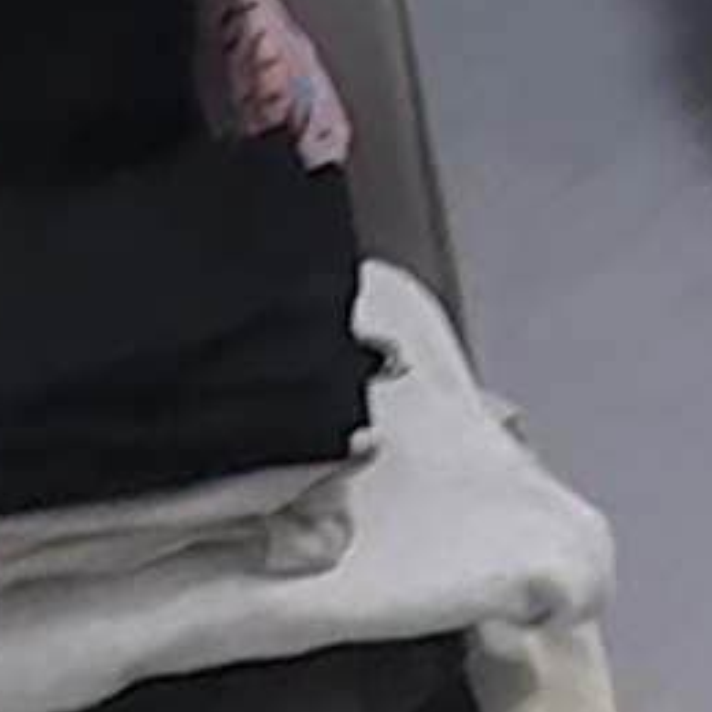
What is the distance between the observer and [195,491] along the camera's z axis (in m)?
0.882

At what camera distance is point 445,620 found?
0.945 metres

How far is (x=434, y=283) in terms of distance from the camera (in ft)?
3.643

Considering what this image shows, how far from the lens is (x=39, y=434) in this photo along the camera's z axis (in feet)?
2.906

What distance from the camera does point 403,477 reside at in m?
0.950

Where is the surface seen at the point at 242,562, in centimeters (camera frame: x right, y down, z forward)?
(-5.7, 10.4, 91.9)

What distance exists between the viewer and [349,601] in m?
0.935

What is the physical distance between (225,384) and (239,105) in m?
0.229

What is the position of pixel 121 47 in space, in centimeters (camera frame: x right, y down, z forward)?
(-13.2, -17.3, 105.3)

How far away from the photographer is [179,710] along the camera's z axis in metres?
0.949

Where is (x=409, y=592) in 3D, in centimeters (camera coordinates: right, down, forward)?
(2.8, 12.3, 94.4)

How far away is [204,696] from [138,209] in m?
0.271

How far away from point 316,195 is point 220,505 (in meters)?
0.189

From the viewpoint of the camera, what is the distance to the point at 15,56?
1.050m

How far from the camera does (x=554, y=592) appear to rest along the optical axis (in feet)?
3.111

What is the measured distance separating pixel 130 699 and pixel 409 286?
30.3 cm
